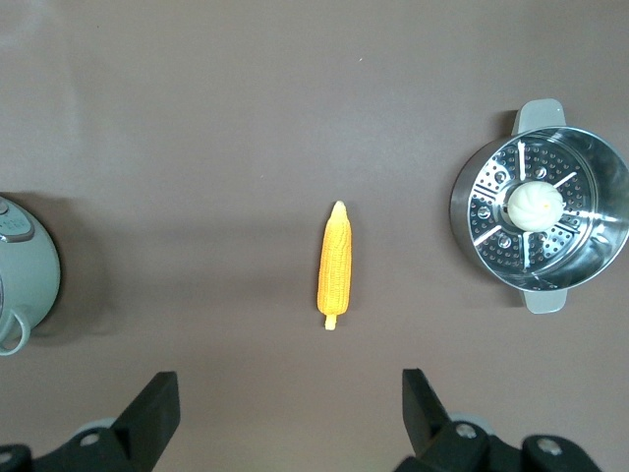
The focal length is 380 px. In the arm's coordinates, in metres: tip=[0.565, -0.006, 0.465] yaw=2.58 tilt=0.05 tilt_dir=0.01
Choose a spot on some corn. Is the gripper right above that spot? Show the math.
Corn: at (335, 270)
Going straight down, the gripper lands at: (318, 233)
Offset right in the picture ≈ 0.027 m
Offset up in the picture ≈ -0.054 m
Picture right, in the arm's axes = (cos(yaw), sin(yaw)) = (cos(2.58), sin(2.58)) = (-0.846, 0.533)
Picture up, in the arm's axes = (-sin(yaw), cos(yaw)) = (-0.533, -0.846)
Move = offset right × picture right + offset up × picture up = 0.027 × (-0.846, 0.533) + (-0.054) × (-0.533, -0.846) = (0.006, 0.060) m
New position = tip + move = (0.565, -0.006) + (0.006, 0.060) = (0.571, 0.054) m
Distance to move = √(0.006² + 0.060²) = 0.060 m
Lined up (within 0.02 m)? 0.060 ≥ 0.02, so no
